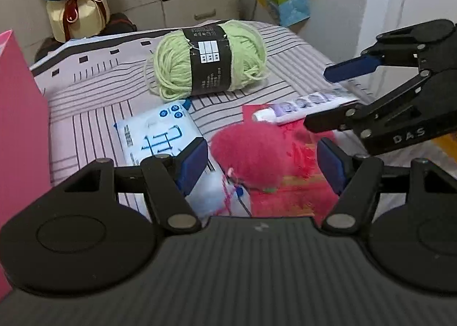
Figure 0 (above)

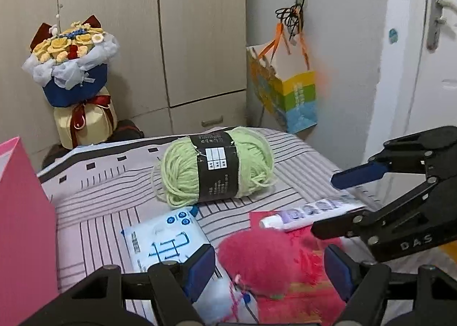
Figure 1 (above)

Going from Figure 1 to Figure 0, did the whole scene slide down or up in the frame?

up

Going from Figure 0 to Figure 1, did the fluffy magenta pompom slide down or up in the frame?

down

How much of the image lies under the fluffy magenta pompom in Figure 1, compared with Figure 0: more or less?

less

